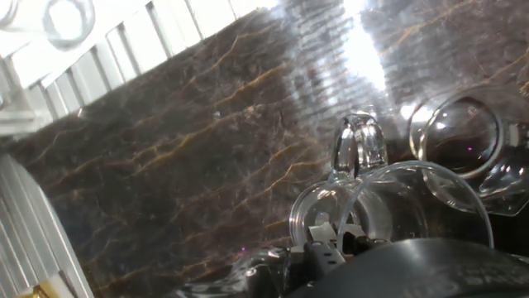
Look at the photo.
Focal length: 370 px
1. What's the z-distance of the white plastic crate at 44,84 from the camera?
The camera sees the white plastic crate at 44,84 at a depth of 47.5 centimetres.
